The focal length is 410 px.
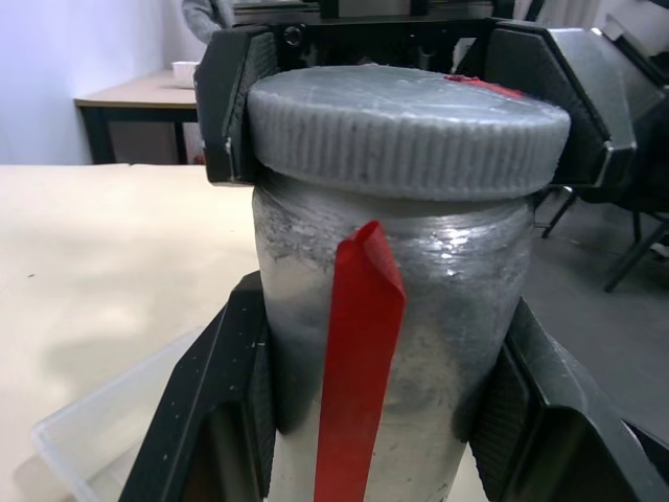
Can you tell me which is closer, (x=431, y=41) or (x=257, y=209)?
(x=257, y=209)

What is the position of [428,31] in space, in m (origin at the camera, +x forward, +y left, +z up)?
(0.100, -0.023, 0.053)

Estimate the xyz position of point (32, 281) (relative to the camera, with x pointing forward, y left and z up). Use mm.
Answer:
(397, 291, -29)

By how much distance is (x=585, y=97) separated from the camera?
0.063m

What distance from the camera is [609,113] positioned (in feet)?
0.202

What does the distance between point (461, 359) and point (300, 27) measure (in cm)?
8.5

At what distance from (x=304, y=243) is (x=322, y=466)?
1.53 inches

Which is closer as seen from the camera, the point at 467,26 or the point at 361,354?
the point at 361,354

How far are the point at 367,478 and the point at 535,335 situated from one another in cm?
3.8

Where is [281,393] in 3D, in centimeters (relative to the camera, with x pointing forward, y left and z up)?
(7.3, 0.9, -2.5)

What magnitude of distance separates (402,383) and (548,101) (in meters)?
0.051

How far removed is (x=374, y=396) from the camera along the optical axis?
6.3 cm

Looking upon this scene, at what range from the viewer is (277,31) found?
0.324 feet

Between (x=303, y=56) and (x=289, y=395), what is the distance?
3.20 inches

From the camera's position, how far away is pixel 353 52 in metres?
0.104

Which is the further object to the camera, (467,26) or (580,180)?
(467,26)

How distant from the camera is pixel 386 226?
0.056 m

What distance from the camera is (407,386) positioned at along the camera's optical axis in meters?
0.063

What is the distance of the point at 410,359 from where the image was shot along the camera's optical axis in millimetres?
61

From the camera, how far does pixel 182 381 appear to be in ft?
0.202
